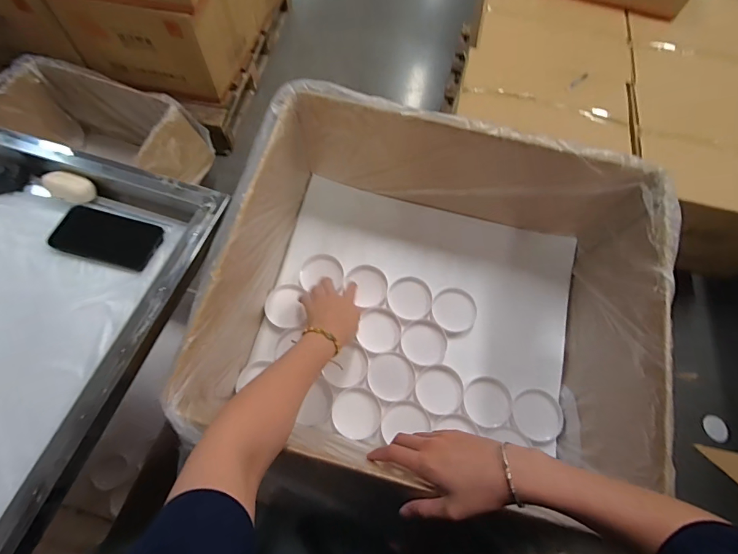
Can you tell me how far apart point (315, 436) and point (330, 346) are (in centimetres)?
17.3

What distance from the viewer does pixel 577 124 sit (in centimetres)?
118.3

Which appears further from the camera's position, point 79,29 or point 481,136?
point 79,29

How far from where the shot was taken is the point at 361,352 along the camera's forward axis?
625 mm

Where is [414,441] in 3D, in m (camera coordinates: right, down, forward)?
(0.050, 0.180, 0.407)

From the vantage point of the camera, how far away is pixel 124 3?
4.069 ft

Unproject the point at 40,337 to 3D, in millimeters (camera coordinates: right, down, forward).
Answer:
(-426, 78, 482)

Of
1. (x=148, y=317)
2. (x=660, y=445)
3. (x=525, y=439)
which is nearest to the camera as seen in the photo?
(x=660, y=445)

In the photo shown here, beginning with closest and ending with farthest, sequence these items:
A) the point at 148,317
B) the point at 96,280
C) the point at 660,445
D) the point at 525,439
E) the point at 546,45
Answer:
the point at 660,445
the point at 148,317
the point at 96,280
the point at 525,439
the point at 546,45

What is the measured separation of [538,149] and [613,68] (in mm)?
1060

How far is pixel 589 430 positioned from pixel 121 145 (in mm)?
1897

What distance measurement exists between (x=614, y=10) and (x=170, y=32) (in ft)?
5.432

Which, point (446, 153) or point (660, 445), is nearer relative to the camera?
point (660, 445)

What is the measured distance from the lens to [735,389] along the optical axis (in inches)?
54.52

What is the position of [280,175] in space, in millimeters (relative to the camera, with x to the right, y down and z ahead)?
(-133, -151, 557)

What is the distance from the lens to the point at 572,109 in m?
1.183

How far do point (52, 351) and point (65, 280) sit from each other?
4.07 inches

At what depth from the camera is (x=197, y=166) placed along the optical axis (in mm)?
1277

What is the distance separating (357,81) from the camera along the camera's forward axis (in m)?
2.316

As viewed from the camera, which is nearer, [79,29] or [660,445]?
[660,445]

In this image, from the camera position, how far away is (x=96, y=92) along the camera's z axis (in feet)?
4.321

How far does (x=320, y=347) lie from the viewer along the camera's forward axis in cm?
46.6

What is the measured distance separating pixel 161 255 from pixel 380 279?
0.348 metres
